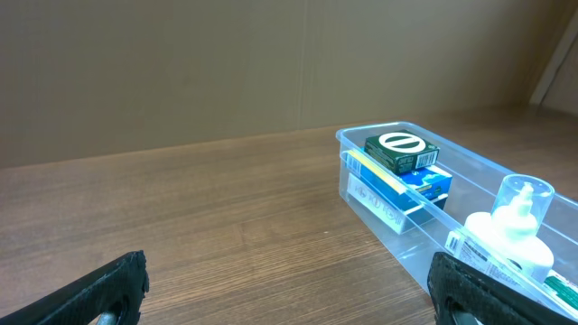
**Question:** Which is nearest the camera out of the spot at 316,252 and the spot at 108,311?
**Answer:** The spot at 108,311

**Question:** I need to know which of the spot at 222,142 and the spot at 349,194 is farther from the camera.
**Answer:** The spot at 222,142

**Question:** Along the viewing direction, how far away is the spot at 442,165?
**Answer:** Approximately 39.1 cm

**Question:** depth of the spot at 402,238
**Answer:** Approximately 30.8 cm

